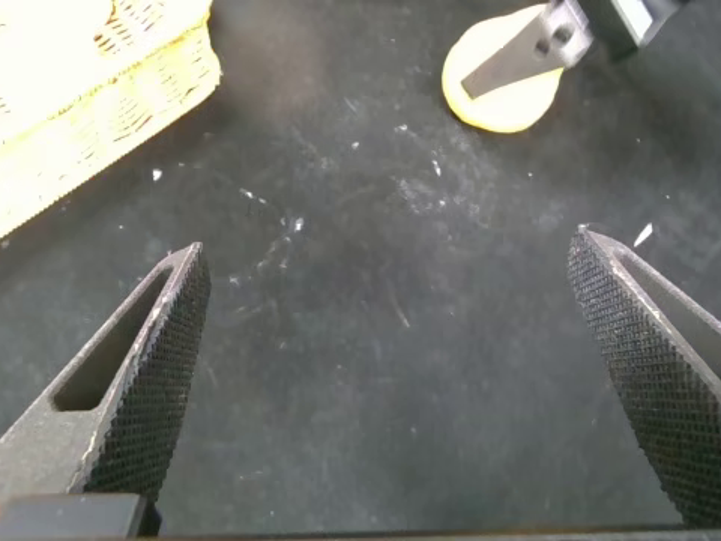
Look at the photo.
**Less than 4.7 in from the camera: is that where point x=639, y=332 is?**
Yes

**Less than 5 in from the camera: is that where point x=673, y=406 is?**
Yes

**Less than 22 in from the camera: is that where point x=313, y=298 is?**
Yes

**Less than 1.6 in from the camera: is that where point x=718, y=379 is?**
No

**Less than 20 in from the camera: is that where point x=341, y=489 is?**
Yes

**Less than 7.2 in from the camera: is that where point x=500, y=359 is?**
No

